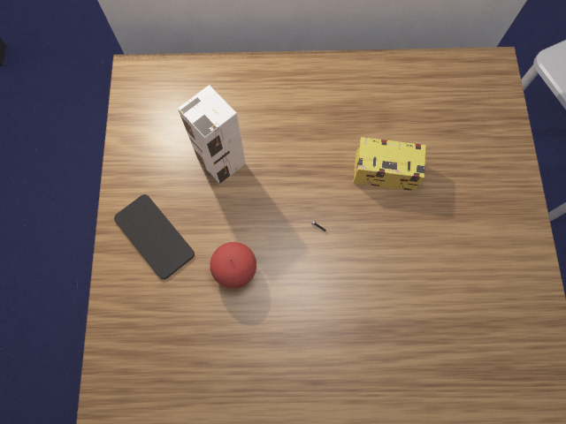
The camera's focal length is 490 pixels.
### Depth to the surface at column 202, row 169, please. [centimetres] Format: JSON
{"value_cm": 95.9}

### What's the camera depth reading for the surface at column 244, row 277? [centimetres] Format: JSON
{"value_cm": 83.2}

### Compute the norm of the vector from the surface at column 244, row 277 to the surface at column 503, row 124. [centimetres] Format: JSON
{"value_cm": 61.1}

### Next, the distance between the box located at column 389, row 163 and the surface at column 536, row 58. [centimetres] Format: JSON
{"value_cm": 81.5}

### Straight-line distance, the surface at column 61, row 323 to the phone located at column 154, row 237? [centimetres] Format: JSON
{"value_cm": 91.1}

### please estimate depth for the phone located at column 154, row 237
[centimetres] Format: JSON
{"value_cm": 90.7}

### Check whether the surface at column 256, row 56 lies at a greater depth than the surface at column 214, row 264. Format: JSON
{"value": true}

